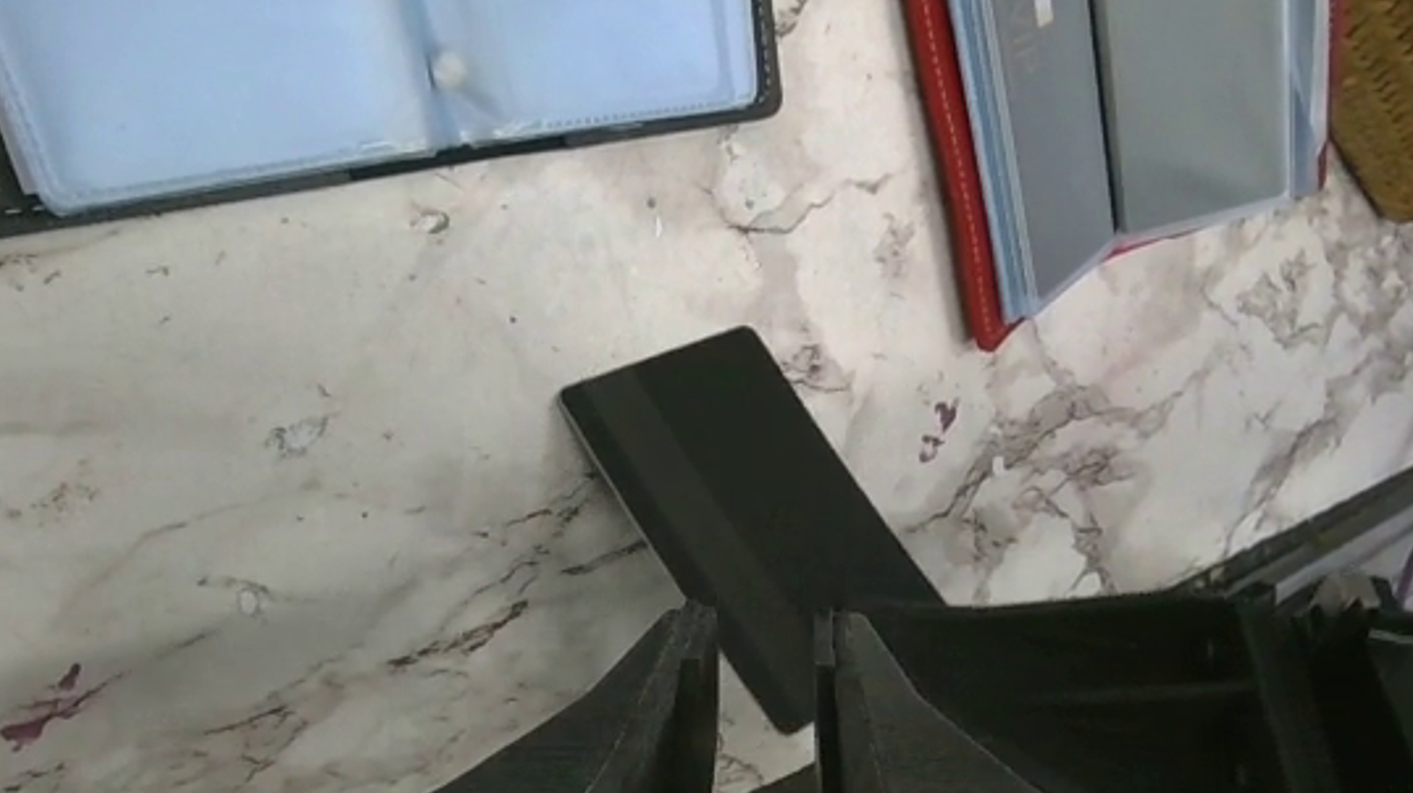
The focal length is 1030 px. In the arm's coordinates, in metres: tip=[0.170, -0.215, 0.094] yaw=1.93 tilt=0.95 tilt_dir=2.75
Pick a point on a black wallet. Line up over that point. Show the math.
Black wallet: pixel (432, 11)
Going straight down, the gripper lands at: (490, 525)
Offset right in the image ≈ -0.009 m
Offset up in the image ≈ 0.094 m
Image right, in the arm's axes = (cos(yaw), sin(yaw)) = (cos(1.93), sin(1.93)) = (-0.352, 0.936)
Image up, in the arm's axes = (-sin(yaw), cos(yaw)) = (-0.936, -0.352)
Move = offset right * image right + offset up * image up = -0.009 * (-0.352, 0.936) + 0.094 * (-0.936, -0.352) = (-0.085, -0.042) m
Goal = tip + move = (0.170, -0.215) + (-0.085, -0.042) = (0.085, -0.257) m
Length of the move = sqrt((-0.085)^2 + (-0.042)^2) = 0.095 m
Already lined up (within 0.02 m)? 0.095 >= 0.02, so no
